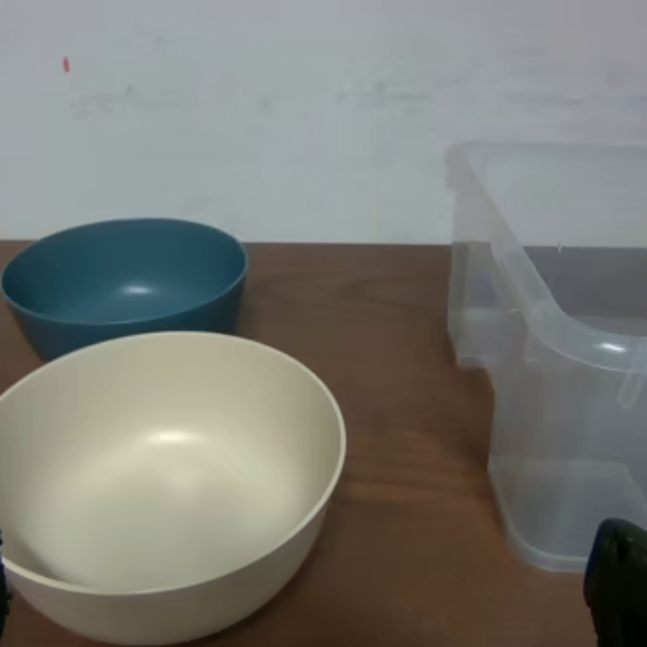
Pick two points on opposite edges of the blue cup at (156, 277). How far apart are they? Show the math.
Real size ≈ 15.9 cm
Edges: (8, 301), (246, 264)
Size in pixels = √((246 − 8)² + (301 − 264)²) = 241 px
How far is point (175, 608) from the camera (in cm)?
21.0
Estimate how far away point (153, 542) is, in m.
0.291
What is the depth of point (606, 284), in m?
0.471
